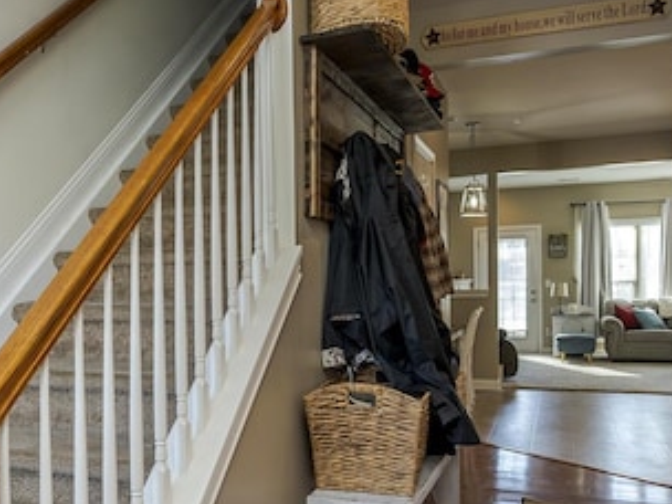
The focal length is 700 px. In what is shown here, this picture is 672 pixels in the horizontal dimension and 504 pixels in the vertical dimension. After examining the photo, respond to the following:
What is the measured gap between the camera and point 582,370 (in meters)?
9.34

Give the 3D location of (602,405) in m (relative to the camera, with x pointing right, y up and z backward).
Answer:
(2.43, -1.42, -6.76)

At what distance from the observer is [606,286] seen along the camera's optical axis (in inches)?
443

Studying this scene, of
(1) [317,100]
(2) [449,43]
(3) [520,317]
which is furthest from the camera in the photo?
(3) [520,317]

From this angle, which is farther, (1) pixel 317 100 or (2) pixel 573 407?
(2) pixel 573 407

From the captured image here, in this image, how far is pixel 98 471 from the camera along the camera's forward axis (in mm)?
1719

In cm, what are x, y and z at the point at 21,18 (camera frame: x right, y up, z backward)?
(-111, 82, -233)

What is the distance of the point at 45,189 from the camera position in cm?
245

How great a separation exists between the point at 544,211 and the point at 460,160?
11.3 ft

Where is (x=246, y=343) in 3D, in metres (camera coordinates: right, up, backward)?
(-0.24, -0.24, -1.83)

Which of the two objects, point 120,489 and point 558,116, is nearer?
point 120,489

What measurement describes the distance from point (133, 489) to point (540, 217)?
10897 mm

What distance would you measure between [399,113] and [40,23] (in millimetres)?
1631

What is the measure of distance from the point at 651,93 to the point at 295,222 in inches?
202

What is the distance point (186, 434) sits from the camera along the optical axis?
158cm

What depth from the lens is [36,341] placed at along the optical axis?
1.01m

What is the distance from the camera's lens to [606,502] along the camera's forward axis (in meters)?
3.85

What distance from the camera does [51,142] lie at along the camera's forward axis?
8.12 feet

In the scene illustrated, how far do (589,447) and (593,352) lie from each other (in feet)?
18.5

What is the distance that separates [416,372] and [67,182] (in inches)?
57.1

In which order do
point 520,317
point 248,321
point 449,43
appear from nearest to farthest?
point 248,321 < point 449,43 < point 520,317

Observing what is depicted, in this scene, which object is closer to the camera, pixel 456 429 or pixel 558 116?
pixel 456 429

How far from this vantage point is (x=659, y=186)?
36.5 feet
